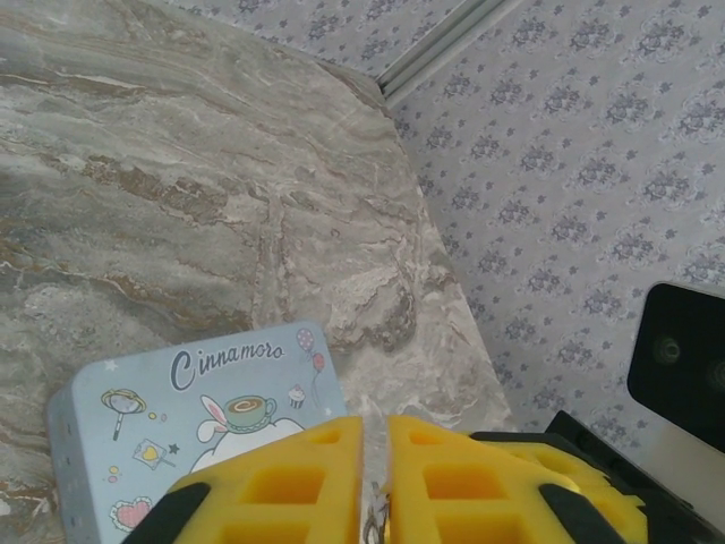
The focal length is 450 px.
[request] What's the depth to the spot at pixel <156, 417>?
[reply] about 242mm
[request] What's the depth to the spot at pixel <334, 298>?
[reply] about 485mm
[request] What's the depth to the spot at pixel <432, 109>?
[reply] about 768mm
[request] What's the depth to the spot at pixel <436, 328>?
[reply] about 601mm
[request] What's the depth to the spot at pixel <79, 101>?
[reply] about 359mm
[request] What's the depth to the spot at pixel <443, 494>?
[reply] about 72mm
